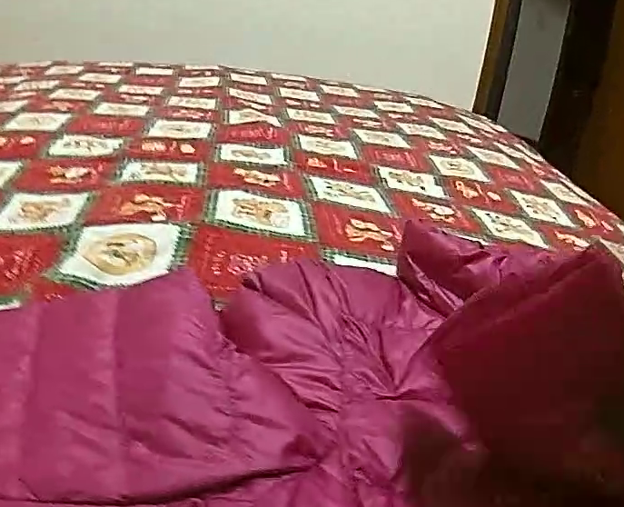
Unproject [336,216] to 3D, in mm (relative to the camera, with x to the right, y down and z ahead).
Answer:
(24, -36, 548)

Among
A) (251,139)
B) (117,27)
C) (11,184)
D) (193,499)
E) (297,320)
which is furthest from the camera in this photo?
(117,27)

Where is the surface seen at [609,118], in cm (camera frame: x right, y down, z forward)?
(146.5, -72.7, 246.0)

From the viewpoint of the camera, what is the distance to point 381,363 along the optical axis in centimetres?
31.3

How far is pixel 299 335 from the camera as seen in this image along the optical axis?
0.300 meters

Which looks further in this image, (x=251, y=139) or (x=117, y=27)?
(x=117, y=27)

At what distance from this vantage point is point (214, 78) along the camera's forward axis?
1.083m

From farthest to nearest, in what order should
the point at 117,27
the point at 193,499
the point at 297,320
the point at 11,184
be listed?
the point at 117,27 → the point at 11,184 → the point at 297,320 → the point at 193,499

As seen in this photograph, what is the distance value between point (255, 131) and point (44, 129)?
0.278m

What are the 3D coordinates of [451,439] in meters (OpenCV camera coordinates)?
(0.072, 0.088, 0.265)

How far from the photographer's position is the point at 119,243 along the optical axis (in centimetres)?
42.7

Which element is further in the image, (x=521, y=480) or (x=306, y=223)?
(x=306, y=223)

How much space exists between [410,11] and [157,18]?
89.9 centimetres

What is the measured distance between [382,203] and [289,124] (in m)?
0.281

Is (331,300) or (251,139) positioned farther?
(251,139)

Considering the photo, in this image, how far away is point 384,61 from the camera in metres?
2.046

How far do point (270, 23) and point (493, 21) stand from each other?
0.870 metres

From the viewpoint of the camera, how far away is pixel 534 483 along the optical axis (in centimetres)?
24.9

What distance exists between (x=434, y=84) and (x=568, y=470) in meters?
2.073

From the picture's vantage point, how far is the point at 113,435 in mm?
217

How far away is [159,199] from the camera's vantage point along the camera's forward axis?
1.670ft

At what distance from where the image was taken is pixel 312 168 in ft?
2.179

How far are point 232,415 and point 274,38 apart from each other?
74.86 inches
